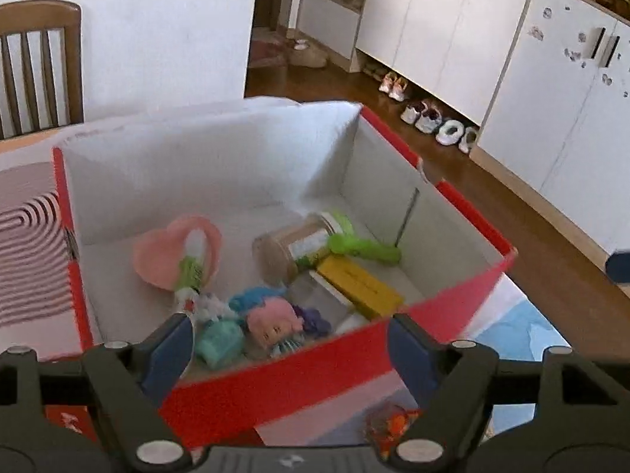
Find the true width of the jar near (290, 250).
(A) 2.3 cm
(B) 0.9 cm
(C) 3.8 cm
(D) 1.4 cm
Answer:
C
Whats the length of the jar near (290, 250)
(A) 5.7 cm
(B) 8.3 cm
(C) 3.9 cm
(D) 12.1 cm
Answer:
B
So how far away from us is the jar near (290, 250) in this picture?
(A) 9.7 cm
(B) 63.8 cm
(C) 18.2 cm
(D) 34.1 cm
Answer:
D
